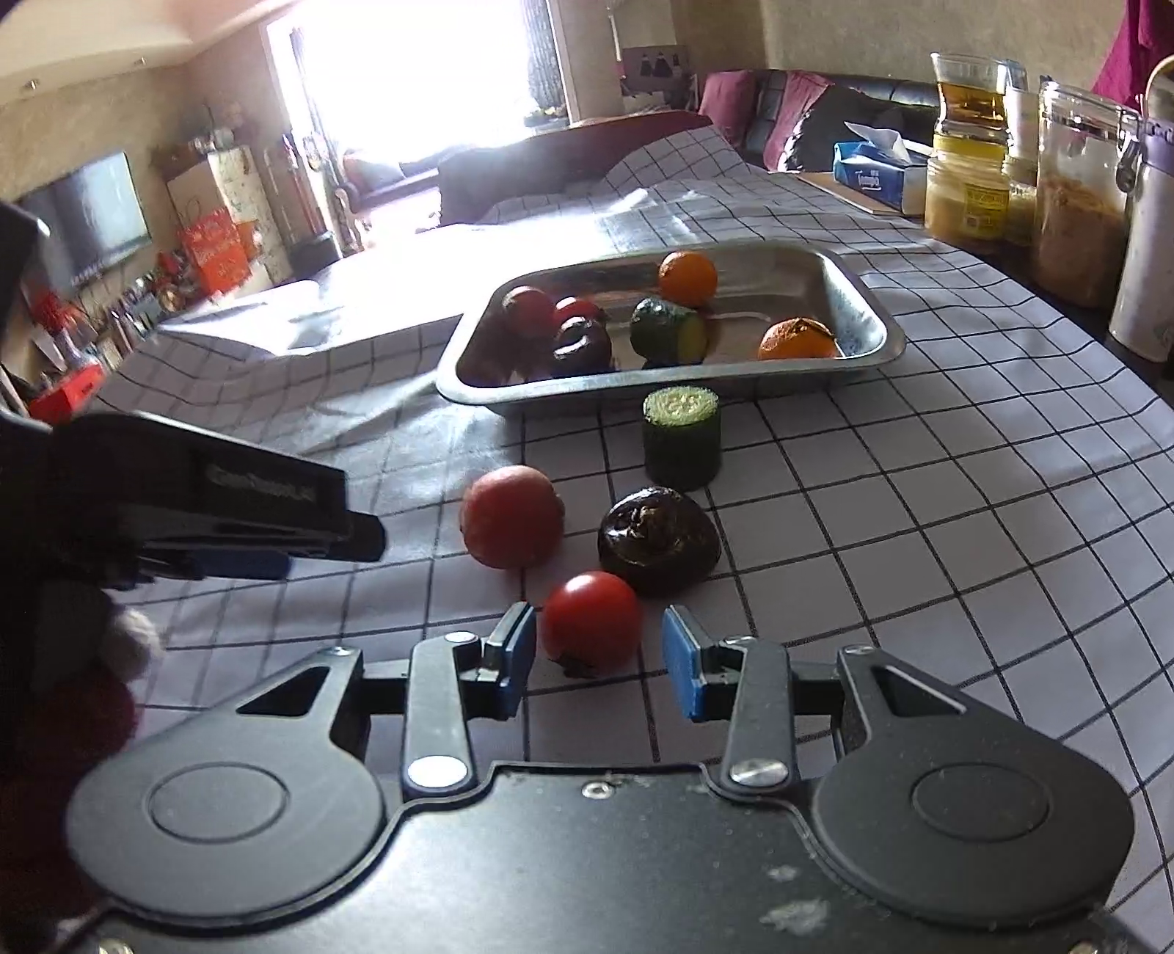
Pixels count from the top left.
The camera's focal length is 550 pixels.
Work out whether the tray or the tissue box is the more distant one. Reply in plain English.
Between the tray and the tissue box, the object deeper in the scene is the tissue box.
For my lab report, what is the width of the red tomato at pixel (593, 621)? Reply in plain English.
The real-world width of the red tomato at pixel (593, 621) is close to 1.2 inches.
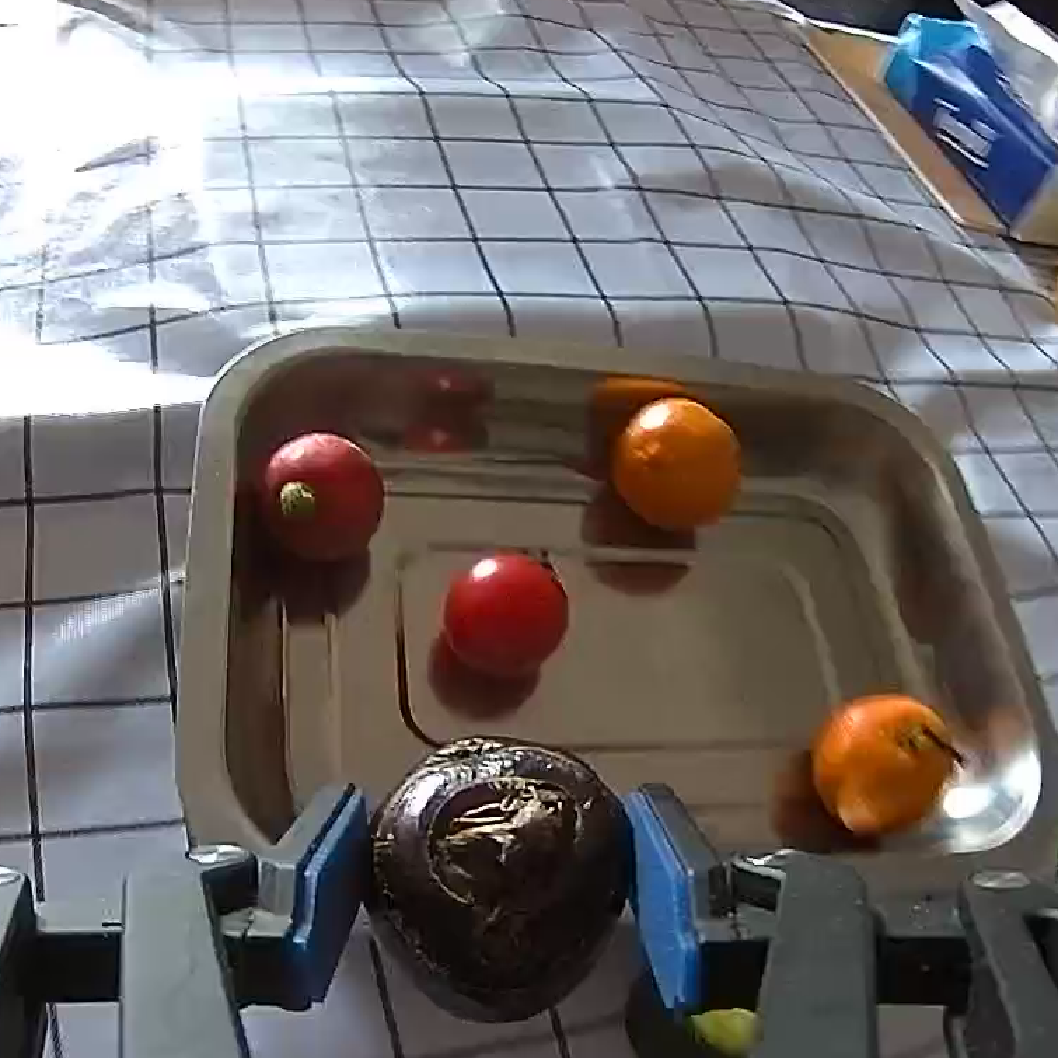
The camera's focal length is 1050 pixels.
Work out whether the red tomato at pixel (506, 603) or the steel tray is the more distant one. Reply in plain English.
Between the red tomato at pixel (506, 603) and the steel tray, the object deeper in the scene is the steel tray.
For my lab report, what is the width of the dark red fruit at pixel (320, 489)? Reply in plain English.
The real-world width of the dark red fruit at pixel (320, 489) is close to 1.3 inches.
